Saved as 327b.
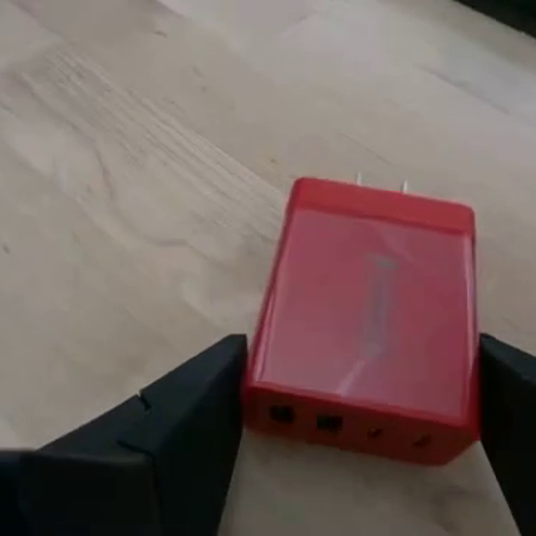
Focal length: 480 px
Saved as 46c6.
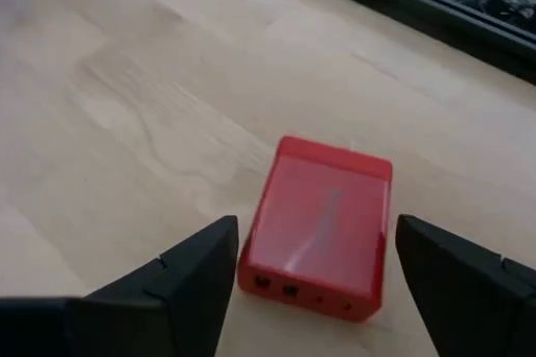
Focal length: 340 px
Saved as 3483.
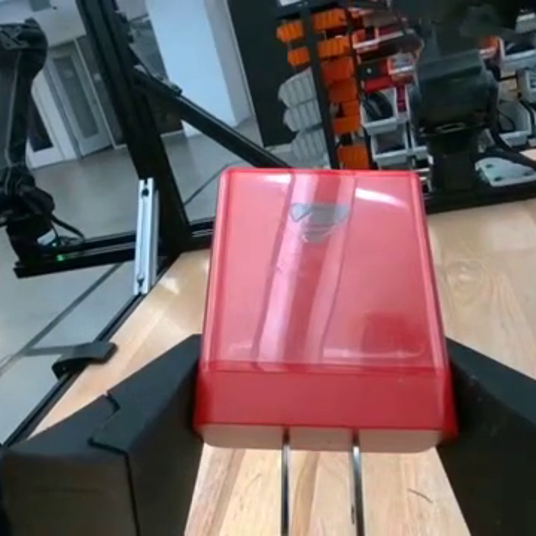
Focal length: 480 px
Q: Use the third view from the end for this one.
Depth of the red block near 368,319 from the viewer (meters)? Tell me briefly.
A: The red block near 368,319 sits about 0.097 metres away.
